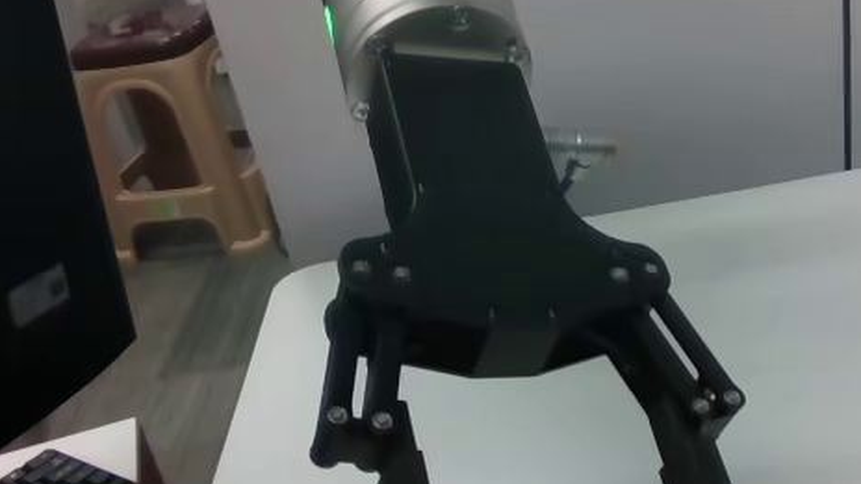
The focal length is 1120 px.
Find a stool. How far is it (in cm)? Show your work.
Position in the image: (153, 56)
Edges: (140, 16), (190, 217)
Size in the image = √((190 - 140)² + (217 - 16)²) = 207 px
True size ≈ 42.9 cm
Depth = focal length · true size / size in the image = 1120 · 42.9 / 207 = 232.1 cm
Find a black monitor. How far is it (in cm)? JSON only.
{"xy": [34, 314], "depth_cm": 81.6}
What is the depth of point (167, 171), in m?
2.573
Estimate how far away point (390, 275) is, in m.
0.284
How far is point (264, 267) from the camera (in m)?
2.484
